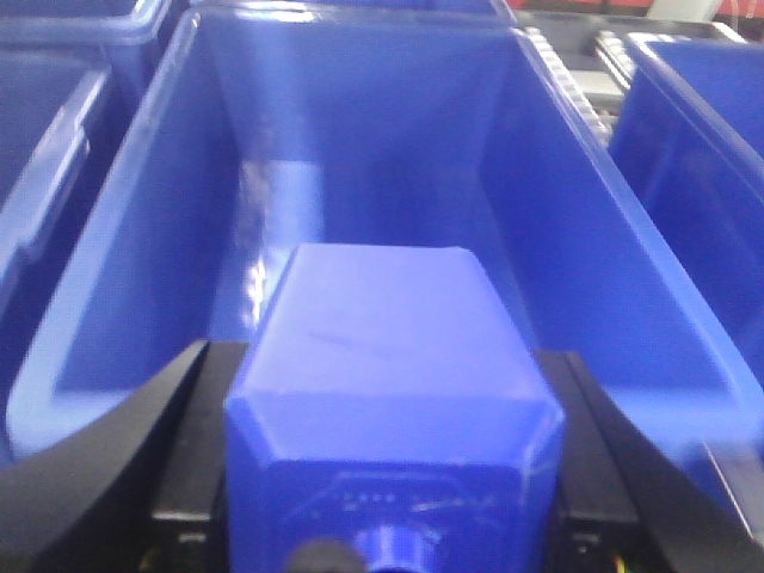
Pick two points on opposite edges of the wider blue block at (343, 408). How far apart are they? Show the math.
Physical size ≈ 4.1 cm
Edge pixels: (227, 408), (559, 408)
Apparent size = 559 - 227 = 332 px
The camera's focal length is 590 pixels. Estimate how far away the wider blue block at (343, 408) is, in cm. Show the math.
Depth = focal length × physical size / apparent size = 590 × 4.1 / 332 = 7.3 cm
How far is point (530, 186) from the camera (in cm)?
55.6
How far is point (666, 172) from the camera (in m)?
0.57
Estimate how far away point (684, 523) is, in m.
0.07
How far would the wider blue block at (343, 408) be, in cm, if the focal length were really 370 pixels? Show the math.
Depth = focal length × physical size / apparent size = 370 × 4.1 / 332 = 4.6 cm
